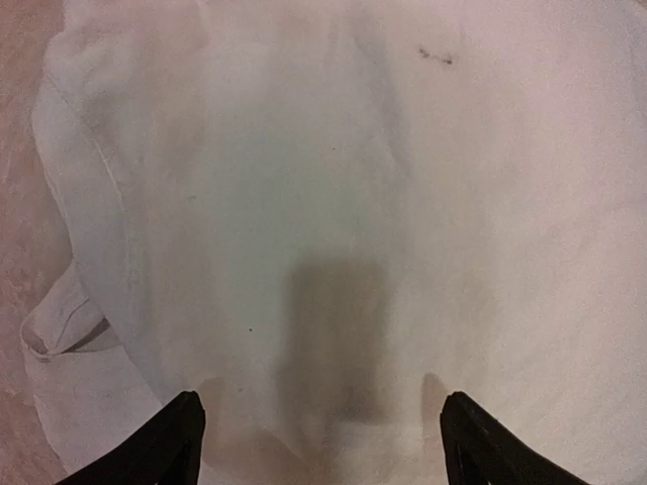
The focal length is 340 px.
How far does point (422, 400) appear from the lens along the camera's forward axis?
0.121 metres

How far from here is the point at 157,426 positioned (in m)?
0.069

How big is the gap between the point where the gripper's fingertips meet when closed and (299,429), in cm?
4.4

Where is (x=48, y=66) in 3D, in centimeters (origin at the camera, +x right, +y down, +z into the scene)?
(-10.4, -6.5, 9.1)

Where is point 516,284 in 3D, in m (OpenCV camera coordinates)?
(0.077, 0.019, 0.119)

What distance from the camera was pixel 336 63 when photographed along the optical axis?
13.3 cm

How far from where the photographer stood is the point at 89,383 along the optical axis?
0.139 meters

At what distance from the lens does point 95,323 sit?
0.137 m

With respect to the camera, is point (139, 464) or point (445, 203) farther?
point (445, 203)

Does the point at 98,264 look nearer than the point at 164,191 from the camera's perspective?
Yes

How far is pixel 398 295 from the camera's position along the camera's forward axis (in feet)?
0.408

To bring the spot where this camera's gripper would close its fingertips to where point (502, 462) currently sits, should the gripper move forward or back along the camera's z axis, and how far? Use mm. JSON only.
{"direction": "back", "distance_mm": 37}

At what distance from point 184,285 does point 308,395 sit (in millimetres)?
68

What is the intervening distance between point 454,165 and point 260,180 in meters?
0.076

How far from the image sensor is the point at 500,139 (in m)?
0.123

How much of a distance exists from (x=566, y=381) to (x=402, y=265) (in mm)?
93

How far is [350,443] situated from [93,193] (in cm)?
13.8

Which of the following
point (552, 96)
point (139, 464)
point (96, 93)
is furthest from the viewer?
point (552, 96)

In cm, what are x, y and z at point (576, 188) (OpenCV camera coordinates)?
(10.9, -2.1, 11.8)

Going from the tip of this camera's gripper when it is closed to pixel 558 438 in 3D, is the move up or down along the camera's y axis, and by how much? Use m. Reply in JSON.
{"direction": "down", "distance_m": 0.039}

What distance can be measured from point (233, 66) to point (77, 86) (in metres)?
0.069

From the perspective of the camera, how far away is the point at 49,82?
93mm

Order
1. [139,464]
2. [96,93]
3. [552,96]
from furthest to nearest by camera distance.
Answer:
[552,96] > [96,93] > [139,464]

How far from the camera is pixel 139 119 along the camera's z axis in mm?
119

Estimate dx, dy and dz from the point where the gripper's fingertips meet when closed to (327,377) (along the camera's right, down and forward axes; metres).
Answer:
(0.002, 0.002, 0.033)

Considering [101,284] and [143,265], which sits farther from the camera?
[143,265]

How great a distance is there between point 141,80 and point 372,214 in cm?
10.4
